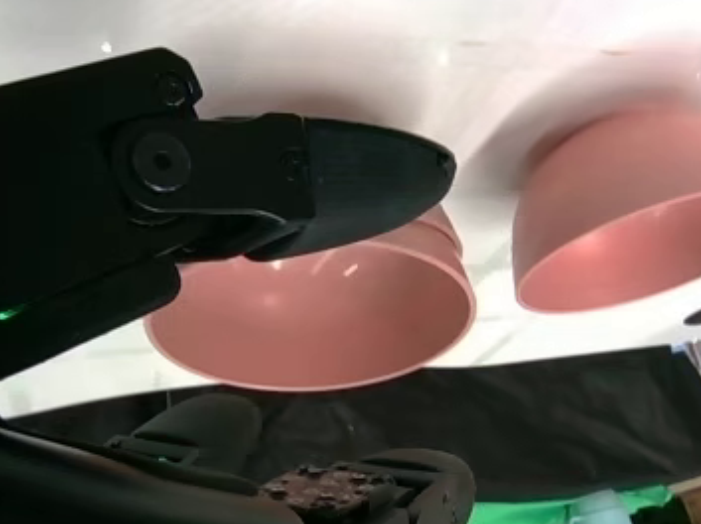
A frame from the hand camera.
- Please report the distance between the lens and the spot at pixel (527, 233). [millimetres] Number only.
= 338
- how much behind the spot at pixel (181, 159) is the spot at pixel (370, 421)
[millimetres] Number only.
= 759
- Camera-to-spot at pixel (143, 338) range, in millimetres? Number only.
= 468
